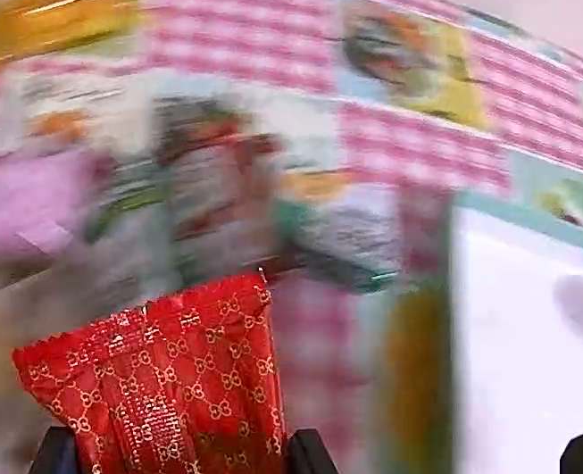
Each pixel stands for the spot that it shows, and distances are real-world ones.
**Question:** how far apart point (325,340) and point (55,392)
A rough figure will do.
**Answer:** Estimated: 6in.

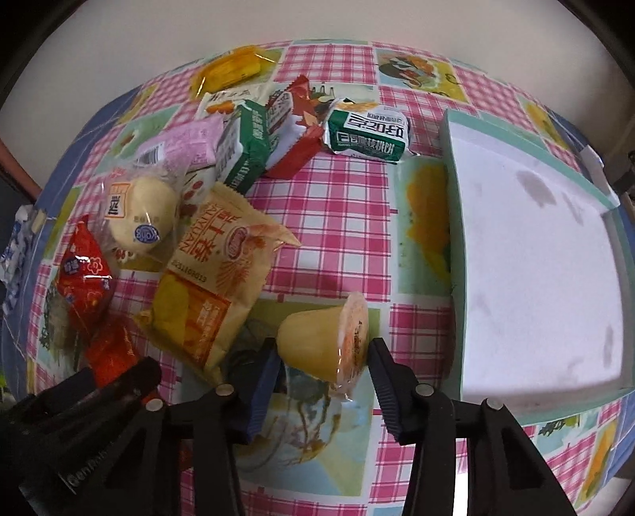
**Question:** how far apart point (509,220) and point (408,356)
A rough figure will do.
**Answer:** Estimated: 5in.

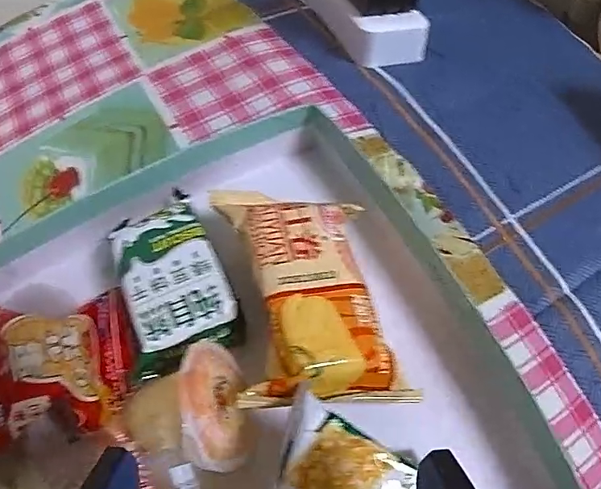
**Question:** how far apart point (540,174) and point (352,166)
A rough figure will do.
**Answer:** Estimated: 5in.

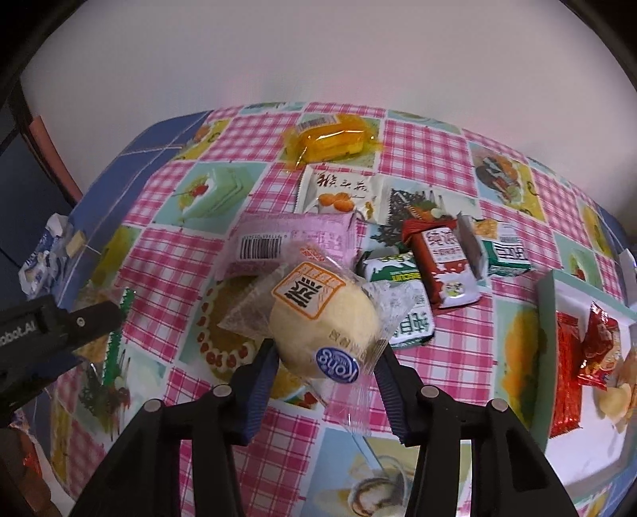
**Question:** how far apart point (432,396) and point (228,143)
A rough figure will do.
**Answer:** Estimated: 15in.

